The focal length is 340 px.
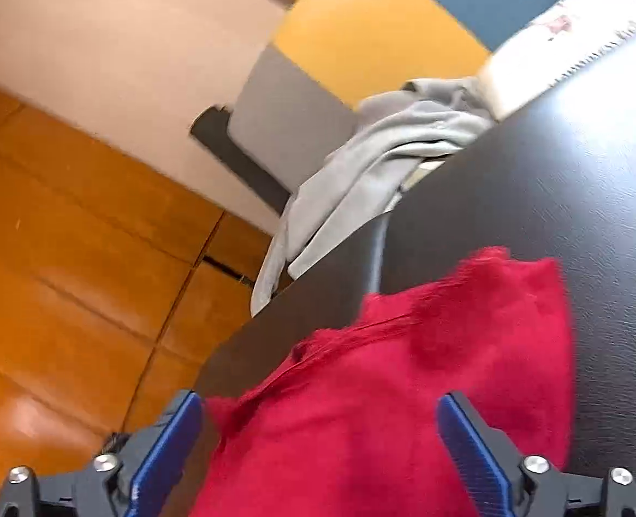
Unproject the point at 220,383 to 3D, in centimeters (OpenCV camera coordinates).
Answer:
(-23.4, 29.3, 73.7)

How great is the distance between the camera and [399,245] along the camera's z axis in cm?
37.8

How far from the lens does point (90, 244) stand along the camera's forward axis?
3.750 feet

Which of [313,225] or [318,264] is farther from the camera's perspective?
[313,225]

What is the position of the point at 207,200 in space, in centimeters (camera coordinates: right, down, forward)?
(-55.0, -30.1, 160.6)

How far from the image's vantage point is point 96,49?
3.326 feet

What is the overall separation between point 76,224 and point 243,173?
0.74 m

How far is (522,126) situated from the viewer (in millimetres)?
278

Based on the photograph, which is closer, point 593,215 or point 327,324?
point 593,215

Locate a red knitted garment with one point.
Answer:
(373, 441)

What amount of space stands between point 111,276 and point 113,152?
0.69 m

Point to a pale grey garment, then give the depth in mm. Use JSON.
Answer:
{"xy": [373, 168], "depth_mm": 701}

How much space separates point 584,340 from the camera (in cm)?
14.1

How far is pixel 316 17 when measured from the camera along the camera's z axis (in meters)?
0.74

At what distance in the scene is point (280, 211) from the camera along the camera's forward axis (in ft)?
4.25

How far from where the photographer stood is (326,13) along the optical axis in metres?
0.72

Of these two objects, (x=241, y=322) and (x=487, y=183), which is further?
(x=241, y=322)

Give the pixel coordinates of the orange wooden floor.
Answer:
[18, 299]

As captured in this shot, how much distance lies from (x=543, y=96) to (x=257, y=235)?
1492 millimetres

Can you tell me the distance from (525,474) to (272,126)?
1.09m
